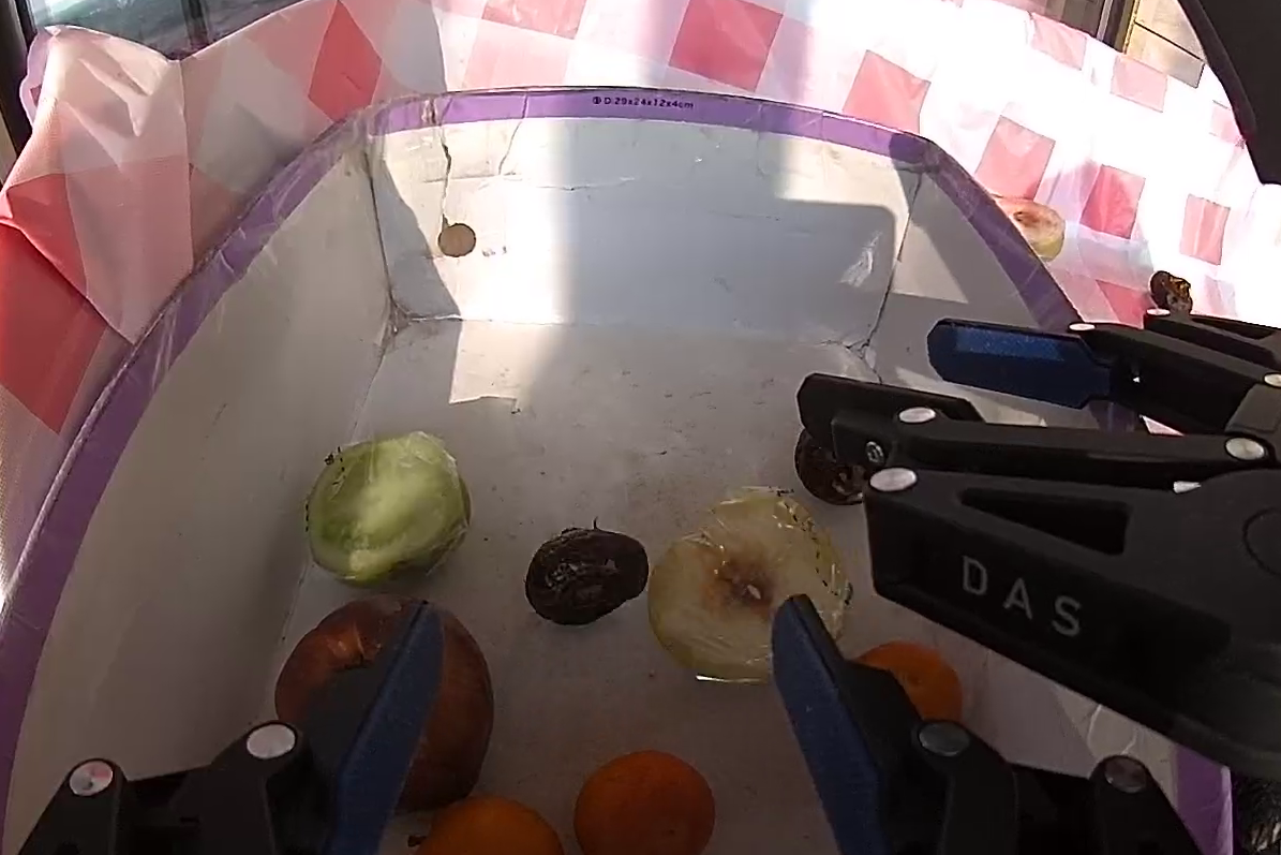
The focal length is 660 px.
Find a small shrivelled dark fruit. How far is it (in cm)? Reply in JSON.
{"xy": [580, 576], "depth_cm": 20.0}
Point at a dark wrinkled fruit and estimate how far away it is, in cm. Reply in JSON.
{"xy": [818, 470], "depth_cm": 25.0}
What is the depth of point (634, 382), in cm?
29.7
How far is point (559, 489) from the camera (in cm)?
26.0
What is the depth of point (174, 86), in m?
0.14
